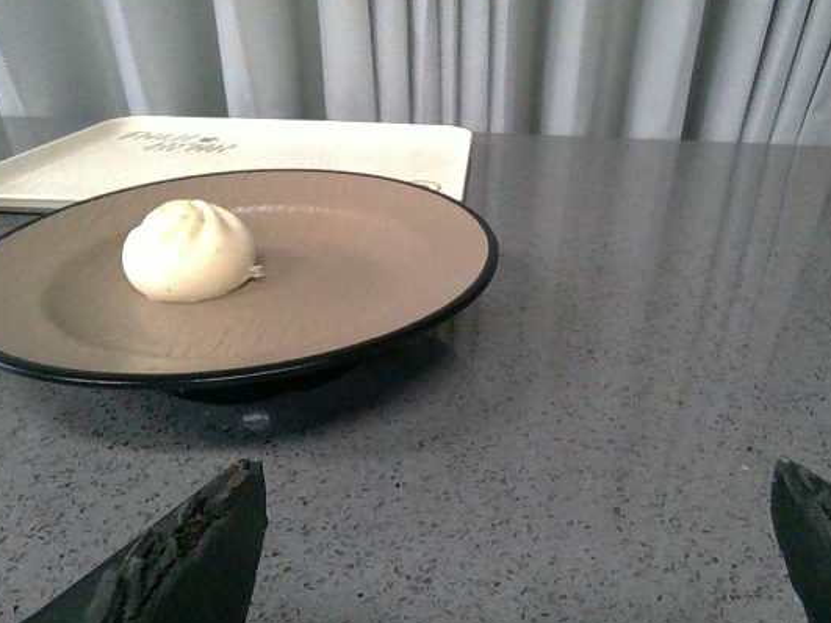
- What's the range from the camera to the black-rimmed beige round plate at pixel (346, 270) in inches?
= 12.4
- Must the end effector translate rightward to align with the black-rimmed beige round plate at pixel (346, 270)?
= no
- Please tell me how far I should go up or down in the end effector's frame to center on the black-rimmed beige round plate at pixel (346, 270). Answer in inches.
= down: 2.3
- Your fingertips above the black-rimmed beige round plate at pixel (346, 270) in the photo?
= no
